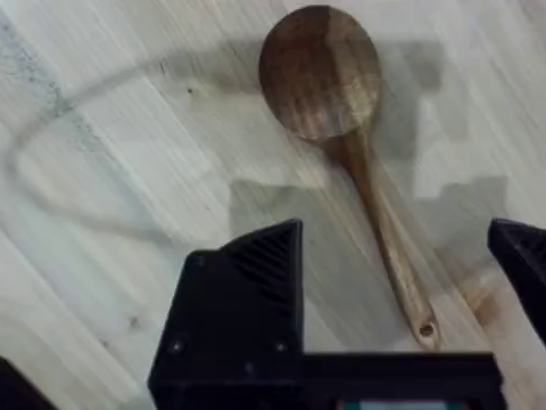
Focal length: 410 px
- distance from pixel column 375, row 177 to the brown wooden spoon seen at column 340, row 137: 3.6 cm
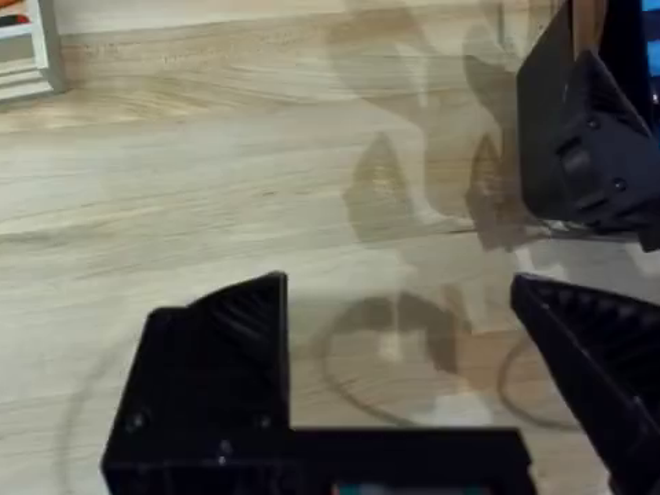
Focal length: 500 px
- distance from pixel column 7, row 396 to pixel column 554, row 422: 44.9 cm
